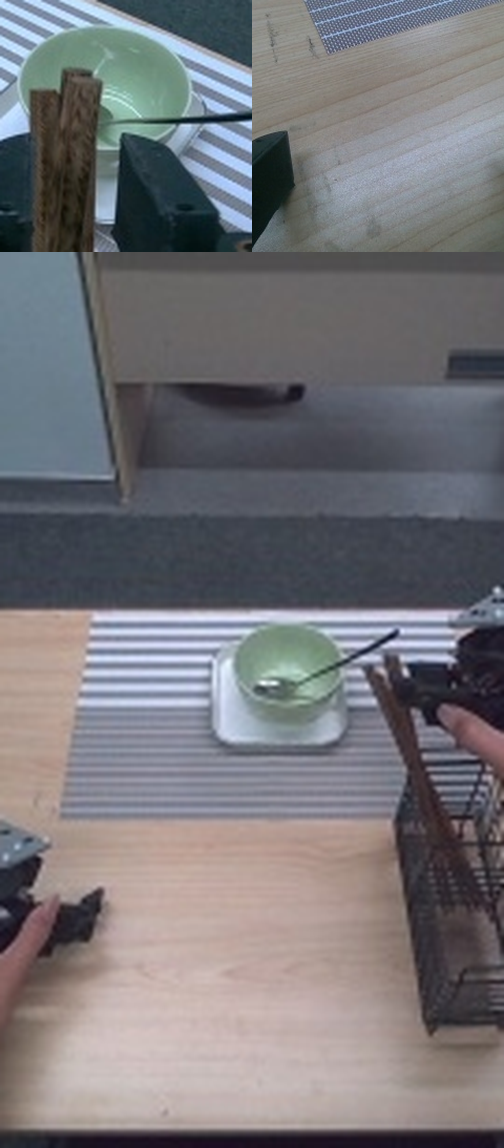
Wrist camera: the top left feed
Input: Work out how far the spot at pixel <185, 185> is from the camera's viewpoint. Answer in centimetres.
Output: 8.5 cm from the camera.
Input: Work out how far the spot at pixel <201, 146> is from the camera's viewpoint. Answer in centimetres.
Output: 39.5 cm from the camera.
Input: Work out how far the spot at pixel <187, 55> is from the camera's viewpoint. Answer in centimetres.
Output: 46.1 cm from the camera.
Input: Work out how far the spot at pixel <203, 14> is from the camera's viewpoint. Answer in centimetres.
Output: 146.7 cm from the camera.
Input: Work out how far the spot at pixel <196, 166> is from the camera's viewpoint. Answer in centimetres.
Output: 38.2 cm from the camera.
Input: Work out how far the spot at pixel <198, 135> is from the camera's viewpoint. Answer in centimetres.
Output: 40.2 cm from the camera.
